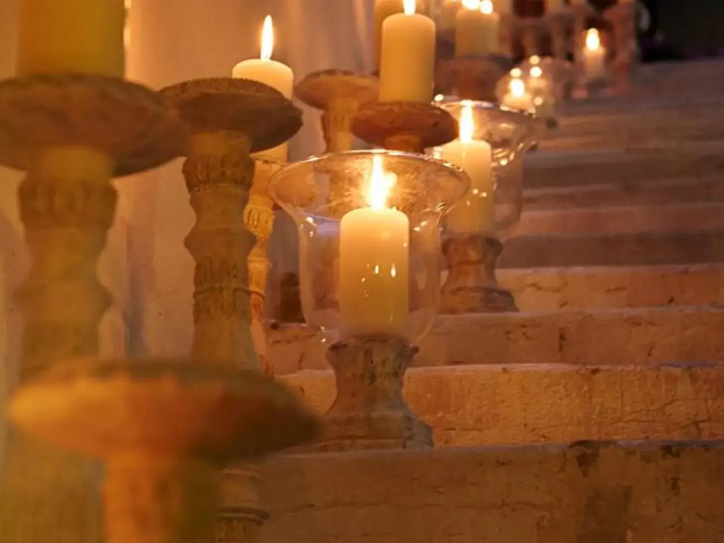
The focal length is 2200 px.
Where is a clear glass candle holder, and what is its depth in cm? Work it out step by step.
Position in the image: (368, 240)
Opposite edges: (363, 151), (374, 335)
Span in pixels = √((374 - 363)² + (335 - 151)²) = 184 px
Physical span ≈ 16.0 cm
Distance = focal length · physical span / span in pixels = 2200 · 16.0 / 184 = 191.3 cm
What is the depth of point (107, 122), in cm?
132.7
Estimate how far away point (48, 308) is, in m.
1.32
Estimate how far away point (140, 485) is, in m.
1.17
